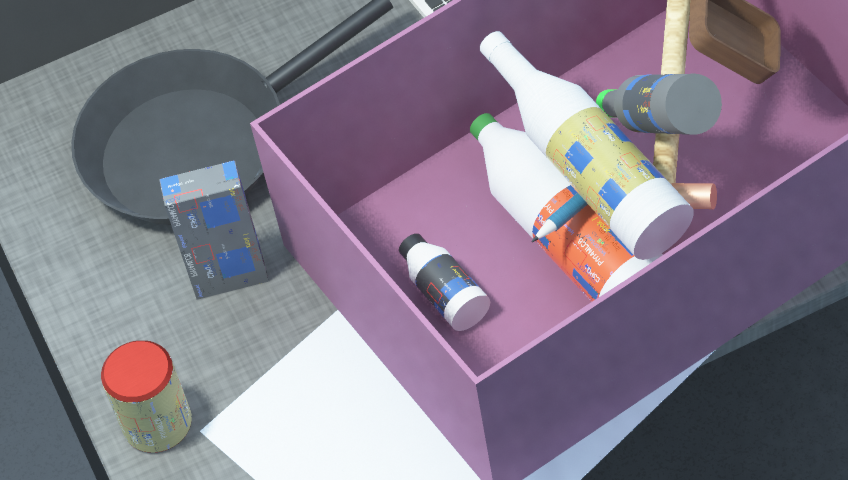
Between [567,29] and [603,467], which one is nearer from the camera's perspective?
[567,29]

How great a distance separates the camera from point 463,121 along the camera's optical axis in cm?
265.1

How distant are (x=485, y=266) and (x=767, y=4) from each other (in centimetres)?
44.5

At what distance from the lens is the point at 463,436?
93.75 inches

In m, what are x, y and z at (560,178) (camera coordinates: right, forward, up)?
(0.144, 2.513, 0.065)

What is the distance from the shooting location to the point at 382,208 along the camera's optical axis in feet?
8.613

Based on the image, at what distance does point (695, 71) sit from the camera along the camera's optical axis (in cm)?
268.7

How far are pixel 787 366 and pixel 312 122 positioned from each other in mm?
1252

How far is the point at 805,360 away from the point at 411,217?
1088 millimetres

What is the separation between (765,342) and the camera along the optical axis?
3.538 metres

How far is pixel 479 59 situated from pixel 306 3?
311 mm

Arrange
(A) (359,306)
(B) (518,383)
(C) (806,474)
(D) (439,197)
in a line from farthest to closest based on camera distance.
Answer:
(C) (806,474) > (D) (439,197) > (A) (359,306) > (B) (518,383)

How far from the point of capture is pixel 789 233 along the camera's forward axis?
240.1cm

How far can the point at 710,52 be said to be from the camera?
2.479 meters

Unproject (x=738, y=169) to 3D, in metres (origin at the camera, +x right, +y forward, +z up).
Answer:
(0.344, 2.602, 0.077)

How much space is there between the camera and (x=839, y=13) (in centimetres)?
253.3

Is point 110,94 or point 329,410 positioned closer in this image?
point 329,410
